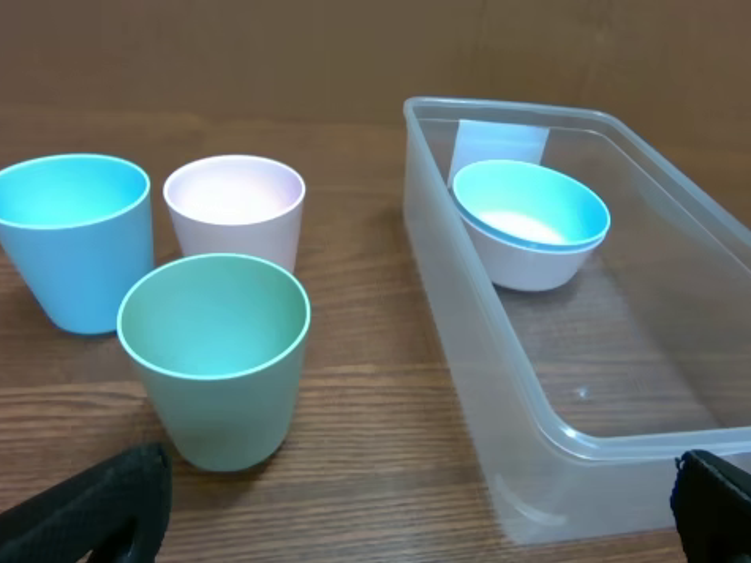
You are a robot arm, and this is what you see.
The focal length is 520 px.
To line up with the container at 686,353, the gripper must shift right.
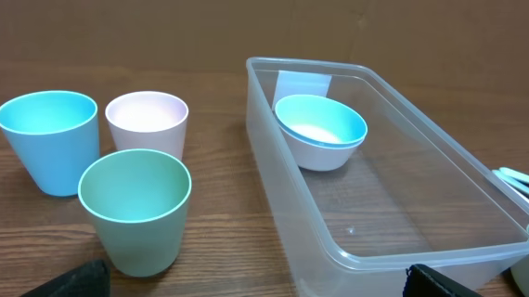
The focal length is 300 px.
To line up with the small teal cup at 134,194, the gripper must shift left.
